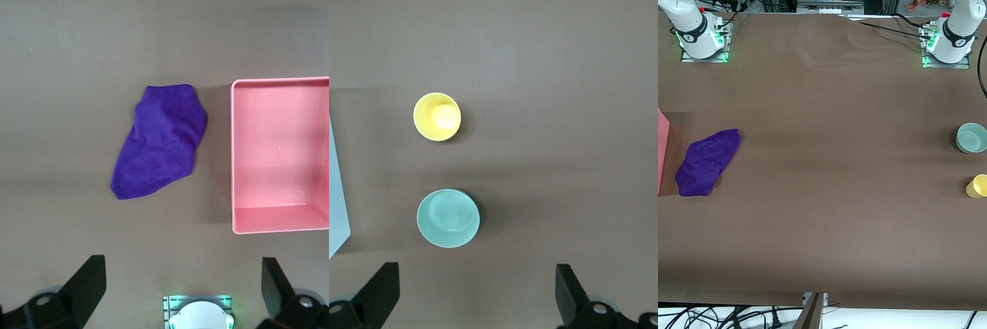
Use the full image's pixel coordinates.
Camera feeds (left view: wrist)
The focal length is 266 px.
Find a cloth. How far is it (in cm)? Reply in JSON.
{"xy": [162, 141], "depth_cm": 59.8}
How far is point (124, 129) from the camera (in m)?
0.600
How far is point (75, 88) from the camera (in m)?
0.566
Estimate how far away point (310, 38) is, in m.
0.544
